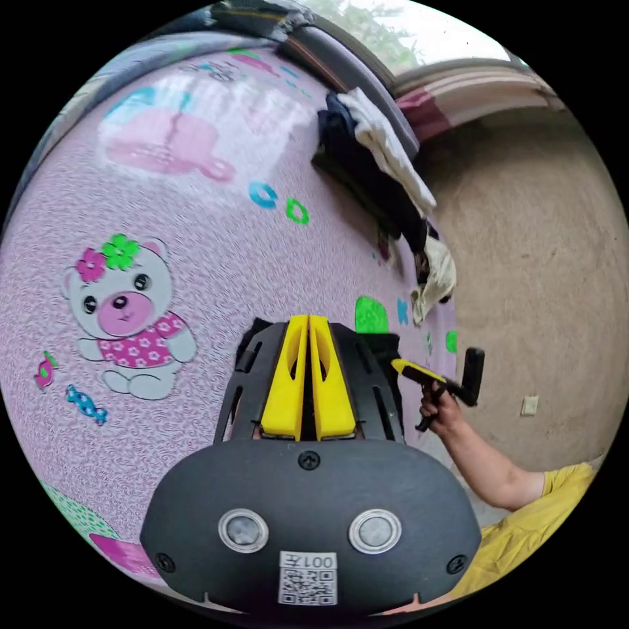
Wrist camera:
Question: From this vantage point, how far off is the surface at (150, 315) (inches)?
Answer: 4.7 inches

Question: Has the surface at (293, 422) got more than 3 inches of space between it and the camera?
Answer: no

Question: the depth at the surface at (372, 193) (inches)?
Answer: 11.7 inches

